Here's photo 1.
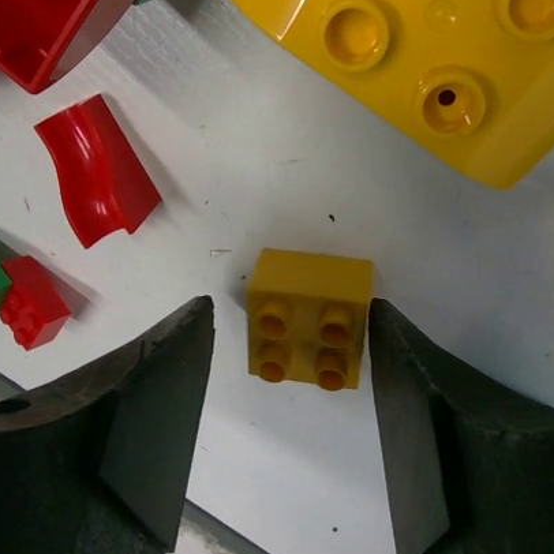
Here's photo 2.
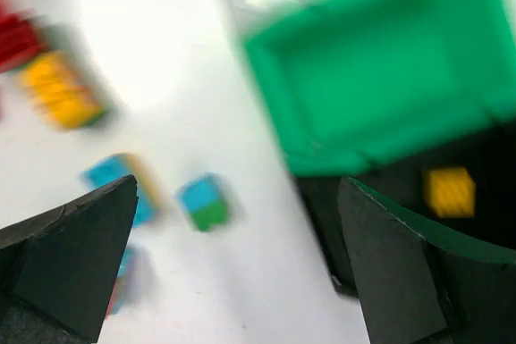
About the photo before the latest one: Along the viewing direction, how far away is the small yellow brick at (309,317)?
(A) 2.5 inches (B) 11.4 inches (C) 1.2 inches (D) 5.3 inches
(D)

